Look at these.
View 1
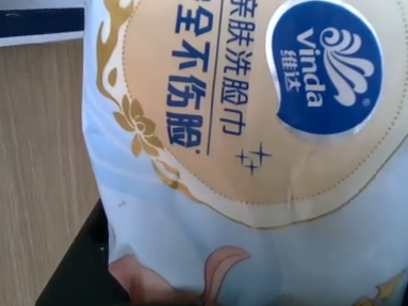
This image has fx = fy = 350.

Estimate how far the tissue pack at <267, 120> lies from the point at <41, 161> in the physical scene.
The actual distance between the point at <41, 161> and the tissue pack at <267, 120> is close to 0.22 m.
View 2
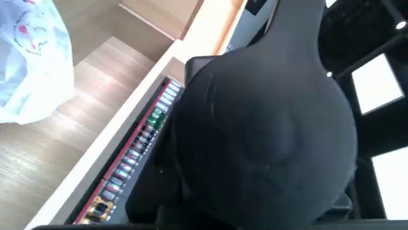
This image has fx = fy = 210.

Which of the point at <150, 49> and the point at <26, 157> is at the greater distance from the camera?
Out of the point at <150, 49> and the point at <26, 157>, the one further from the camera is the point at <150, 49>.
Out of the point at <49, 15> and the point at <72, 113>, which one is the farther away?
Of the point at <49, 15> and the point at <72, 113>, the one sitting further away is the point at <72, 113>.
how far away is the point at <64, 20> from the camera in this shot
The point at <64, 20> has a depth from the camera of 0.46 m.
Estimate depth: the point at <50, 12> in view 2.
The camera is separated from the point at <50, 12> in view 2 by 0.37 m.
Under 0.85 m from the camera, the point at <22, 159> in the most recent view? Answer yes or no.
yes
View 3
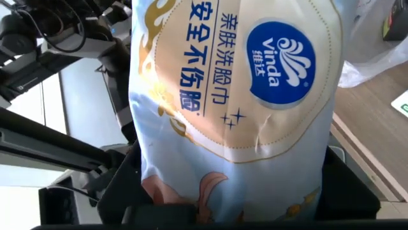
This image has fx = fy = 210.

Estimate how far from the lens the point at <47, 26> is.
The camera is separated from the point at <47, 26> by 0.45 m.
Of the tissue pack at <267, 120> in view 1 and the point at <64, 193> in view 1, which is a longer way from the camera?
Of the tissue pack at <267, 120> in view 1 and the point at <64, 193> in view 1, the one farther from the camera is the point at <64, 193> in view 1.
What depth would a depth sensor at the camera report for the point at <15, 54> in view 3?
Along the camera's viewing axis, the point at <15, 54> in view 3 is 0.46 m out.
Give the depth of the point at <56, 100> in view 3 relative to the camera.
Seen from the camera, the point at <56, 100> in view 3 lies at a depth of 2.18 m.
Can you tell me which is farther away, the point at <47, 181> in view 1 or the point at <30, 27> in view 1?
For the point at <47, 181> in view 1 versus the point at <30, 27> in view 1, the deeper object is the point at <47, 181> in view 1.
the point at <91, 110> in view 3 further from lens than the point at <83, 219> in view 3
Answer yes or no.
yes
